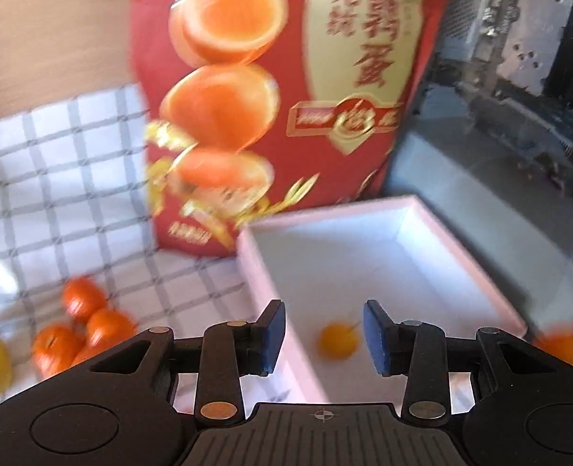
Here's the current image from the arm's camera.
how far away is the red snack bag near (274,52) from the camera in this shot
0.229 m
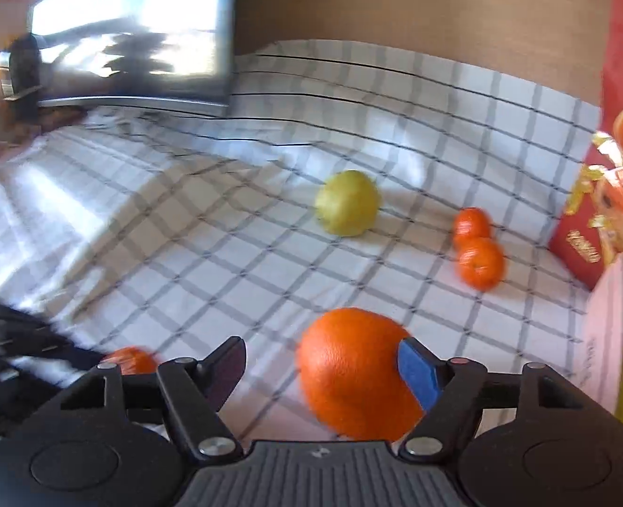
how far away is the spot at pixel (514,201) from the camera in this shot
0.320 m
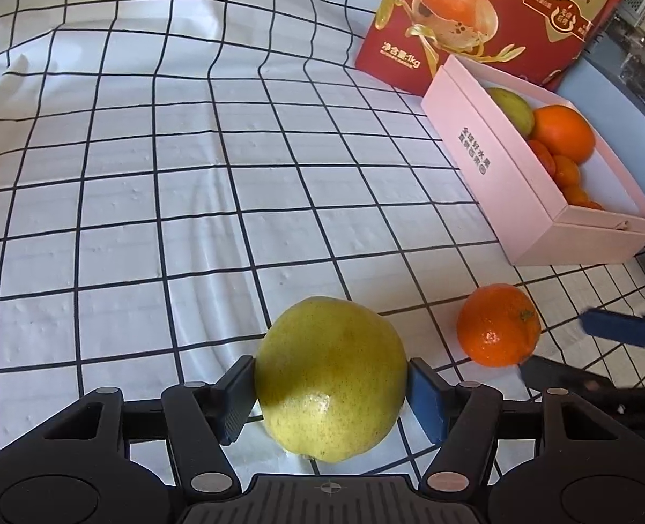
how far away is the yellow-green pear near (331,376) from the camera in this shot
0.121 m
